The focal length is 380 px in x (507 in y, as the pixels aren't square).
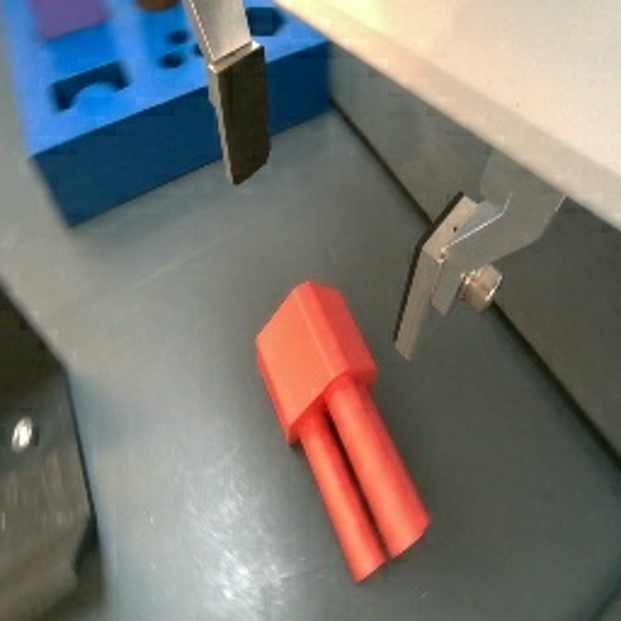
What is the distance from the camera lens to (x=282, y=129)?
0.33 meters

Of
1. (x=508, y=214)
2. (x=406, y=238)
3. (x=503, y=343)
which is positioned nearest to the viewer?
(x=508, y=214)

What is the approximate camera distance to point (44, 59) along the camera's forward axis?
0.28 meters

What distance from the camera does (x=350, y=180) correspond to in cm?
30.2

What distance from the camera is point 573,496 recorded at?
19.8 cm

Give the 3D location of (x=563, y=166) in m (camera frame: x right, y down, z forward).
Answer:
(0.043, -0.018, 0.061)

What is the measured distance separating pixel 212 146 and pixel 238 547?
22.2cm

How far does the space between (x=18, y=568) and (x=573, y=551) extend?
0.862ft

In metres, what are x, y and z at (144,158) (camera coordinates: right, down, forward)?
(-0.117, -0.084, 0.277)

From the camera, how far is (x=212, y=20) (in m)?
0.13

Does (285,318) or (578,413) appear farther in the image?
(578,413)

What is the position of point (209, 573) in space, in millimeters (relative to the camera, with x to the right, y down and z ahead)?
(-45, 95, 180)

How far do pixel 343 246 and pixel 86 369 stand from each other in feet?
0.58

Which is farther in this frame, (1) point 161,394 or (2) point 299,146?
(2) point 299,146

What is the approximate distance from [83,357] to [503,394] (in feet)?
0.83

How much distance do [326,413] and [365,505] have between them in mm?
38

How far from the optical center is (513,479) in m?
0.20

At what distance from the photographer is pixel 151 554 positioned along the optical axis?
184mm

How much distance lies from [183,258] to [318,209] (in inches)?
4.06

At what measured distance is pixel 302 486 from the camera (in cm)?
19.9

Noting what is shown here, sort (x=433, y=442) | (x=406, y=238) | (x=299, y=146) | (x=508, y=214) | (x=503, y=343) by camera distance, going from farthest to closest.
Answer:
(x=299, y=146)
(x=406, y=238)
(x=503, y=343)
(x=433, y=442)
(x=508, y=214)

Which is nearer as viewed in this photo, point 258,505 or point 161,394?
point 258,505

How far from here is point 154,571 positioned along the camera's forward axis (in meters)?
0.18
